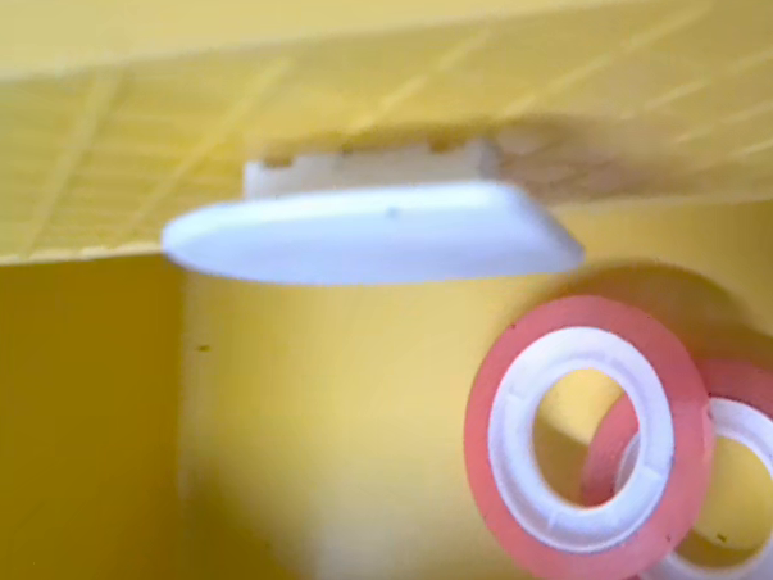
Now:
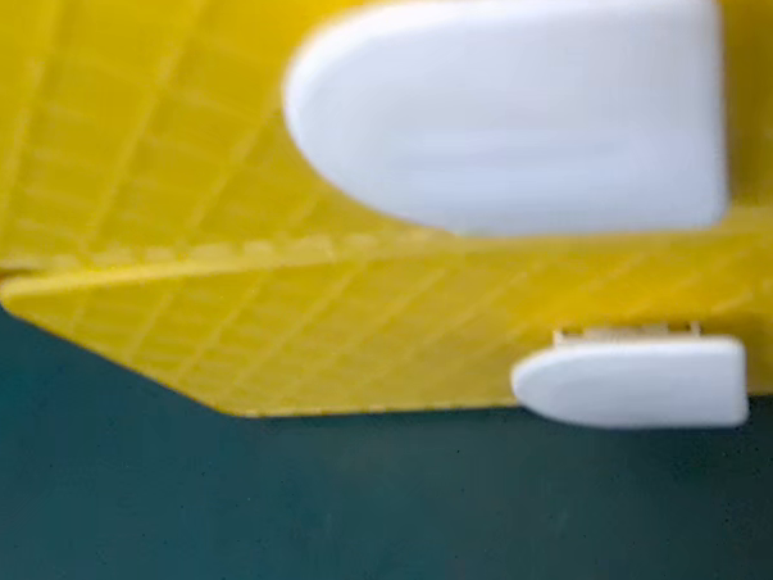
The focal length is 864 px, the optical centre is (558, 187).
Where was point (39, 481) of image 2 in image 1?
hidden
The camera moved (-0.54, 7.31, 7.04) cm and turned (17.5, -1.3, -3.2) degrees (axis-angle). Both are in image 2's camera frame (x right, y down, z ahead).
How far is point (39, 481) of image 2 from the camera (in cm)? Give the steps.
Match in image 1: hidden, so can't triangulate
Depth ~ 19.2 cm
